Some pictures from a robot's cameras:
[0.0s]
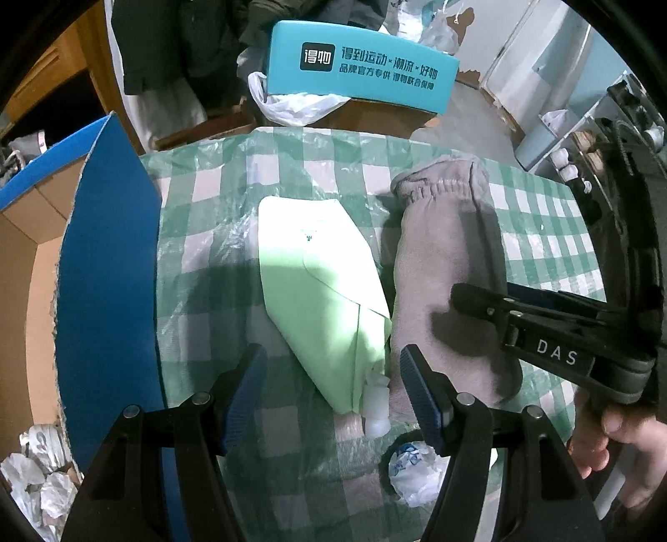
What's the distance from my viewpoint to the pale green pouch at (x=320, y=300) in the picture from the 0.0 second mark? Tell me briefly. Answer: 18.7 centimetres.
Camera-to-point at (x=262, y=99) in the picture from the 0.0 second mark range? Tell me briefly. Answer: 33.0 centimetres, roughly.
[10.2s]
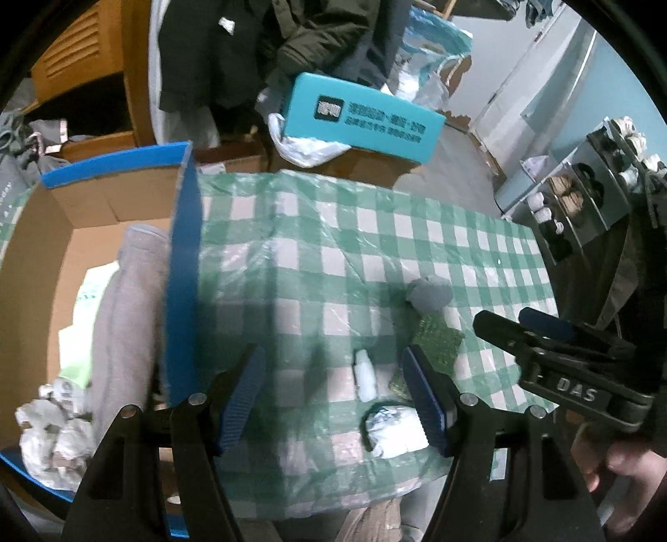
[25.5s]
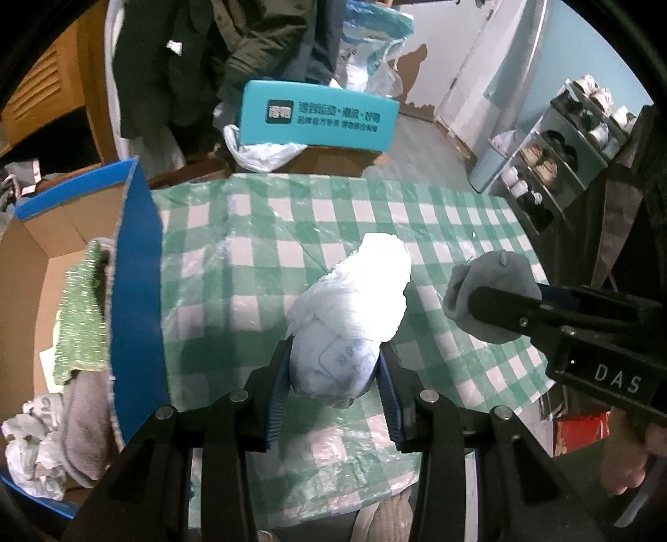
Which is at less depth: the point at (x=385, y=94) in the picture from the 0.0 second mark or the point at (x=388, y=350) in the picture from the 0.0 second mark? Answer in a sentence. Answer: The point at (x=388, y=350) in the picture from the 0.0 second mark is closest.
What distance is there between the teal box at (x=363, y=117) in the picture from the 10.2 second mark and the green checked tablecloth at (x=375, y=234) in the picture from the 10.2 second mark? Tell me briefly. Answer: approx 27.8 centimetres
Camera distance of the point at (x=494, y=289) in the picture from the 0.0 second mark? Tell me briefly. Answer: I'd estimate 15.7 centimetres.
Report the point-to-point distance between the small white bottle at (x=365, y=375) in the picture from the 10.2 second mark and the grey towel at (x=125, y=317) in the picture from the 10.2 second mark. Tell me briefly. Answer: Looks like 21.6 centimetres.
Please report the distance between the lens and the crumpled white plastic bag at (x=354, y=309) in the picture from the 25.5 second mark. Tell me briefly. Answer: 10.6 centimetres from the camera.
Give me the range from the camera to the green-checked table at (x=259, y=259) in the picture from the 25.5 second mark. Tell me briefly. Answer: Approximately 26.4 centimetres.
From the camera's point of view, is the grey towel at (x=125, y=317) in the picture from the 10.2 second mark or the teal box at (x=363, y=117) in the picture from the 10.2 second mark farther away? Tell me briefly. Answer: The teal box sits farther back.
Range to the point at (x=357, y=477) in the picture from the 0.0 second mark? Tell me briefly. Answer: Roughly 14.9 centimetres from the viewpoint.
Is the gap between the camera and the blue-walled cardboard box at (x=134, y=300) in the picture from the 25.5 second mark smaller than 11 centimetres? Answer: Nope.
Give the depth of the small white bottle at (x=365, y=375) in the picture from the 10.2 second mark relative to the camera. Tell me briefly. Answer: It's about 24.1 centimetres away.
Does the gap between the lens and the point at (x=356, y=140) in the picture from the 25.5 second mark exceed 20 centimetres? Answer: Yep.
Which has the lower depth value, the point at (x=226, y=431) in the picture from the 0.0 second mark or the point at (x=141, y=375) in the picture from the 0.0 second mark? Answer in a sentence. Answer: I'd say the point at (x=226, y=431) in the picture from the 0.0 second mark.
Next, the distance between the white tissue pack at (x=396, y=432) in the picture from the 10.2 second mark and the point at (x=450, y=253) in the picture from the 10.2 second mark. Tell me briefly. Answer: Estimated: 28.1 centimetres.
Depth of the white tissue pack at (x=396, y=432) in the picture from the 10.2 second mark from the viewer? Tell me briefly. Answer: Roughly 19.7 centimetres.
